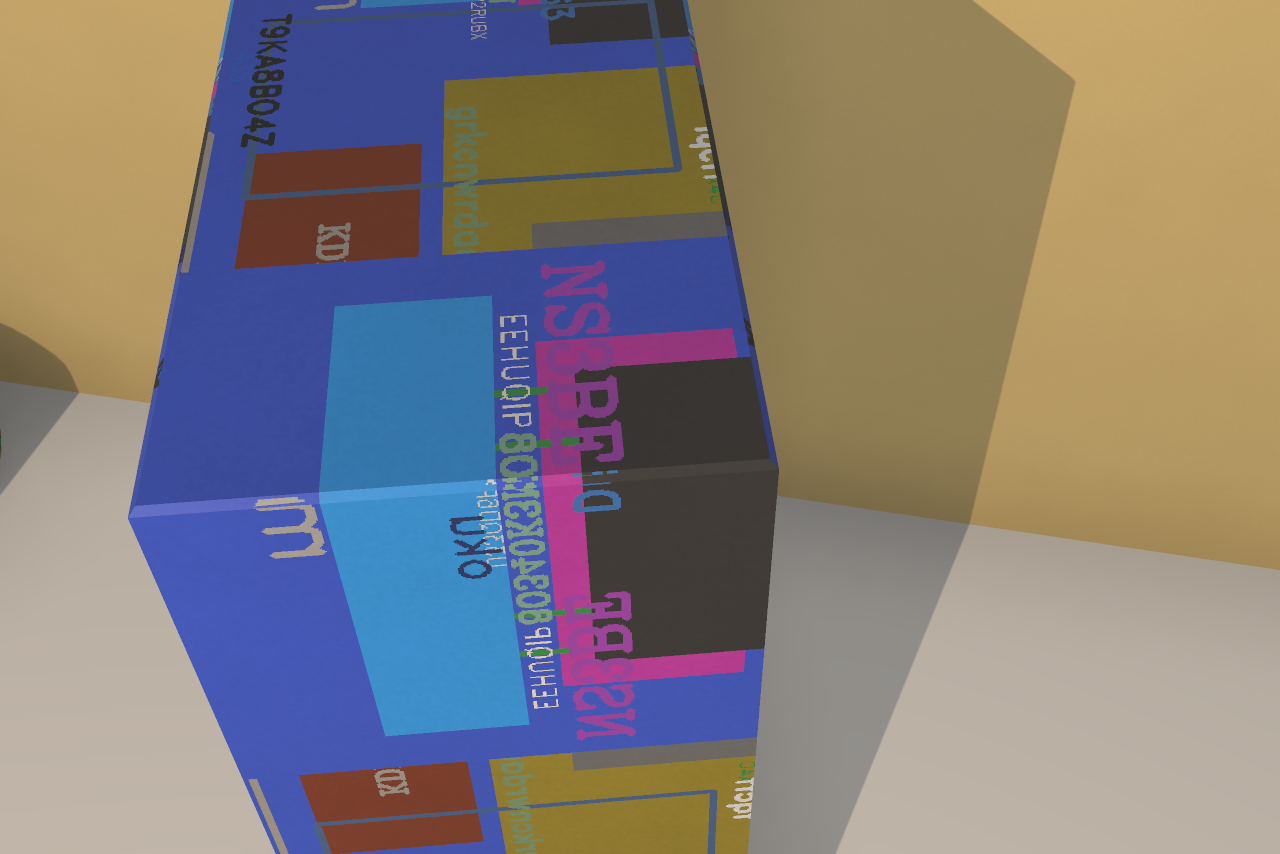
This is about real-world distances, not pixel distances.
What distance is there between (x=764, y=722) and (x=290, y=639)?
0.700 ft

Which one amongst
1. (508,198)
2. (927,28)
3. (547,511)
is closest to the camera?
(547,511)

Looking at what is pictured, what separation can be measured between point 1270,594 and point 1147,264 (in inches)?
4.36

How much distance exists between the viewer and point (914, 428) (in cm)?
37.1

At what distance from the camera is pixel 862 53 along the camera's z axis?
29.5 cm

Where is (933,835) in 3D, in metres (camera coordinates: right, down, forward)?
(0.067, 0.093, 0.332)

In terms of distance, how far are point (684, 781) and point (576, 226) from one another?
7.3cm

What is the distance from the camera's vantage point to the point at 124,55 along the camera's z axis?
33.5 centimetres

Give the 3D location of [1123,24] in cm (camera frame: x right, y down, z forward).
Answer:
(9.3, -7.7, 27.8)

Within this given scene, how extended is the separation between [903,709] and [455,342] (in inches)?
9.09

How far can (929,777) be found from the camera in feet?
1.123

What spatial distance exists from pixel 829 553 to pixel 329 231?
0.243m

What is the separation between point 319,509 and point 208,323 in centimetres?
2.9

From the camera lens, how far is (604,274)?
0.161 m

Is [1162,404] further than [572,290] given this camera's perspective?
Yes

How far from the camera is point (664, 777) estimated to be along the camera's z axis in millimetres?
186

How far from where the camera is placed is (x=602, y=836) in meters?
0.196

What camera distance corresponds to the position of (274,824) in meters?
0.186

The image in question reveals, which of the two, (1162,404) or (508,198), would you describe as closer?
(508,198)

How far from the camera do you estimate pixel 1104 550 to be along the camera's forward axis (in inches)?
15.21

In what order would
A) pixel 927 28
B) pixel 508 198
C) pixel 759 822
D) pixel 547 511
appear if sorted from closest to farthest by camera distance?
pixel 547 511
pixel 508 198
pixel 927 28
pixel 759 822

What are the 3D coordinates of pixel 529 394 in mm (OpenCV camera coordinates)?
(-11, -3, 149)
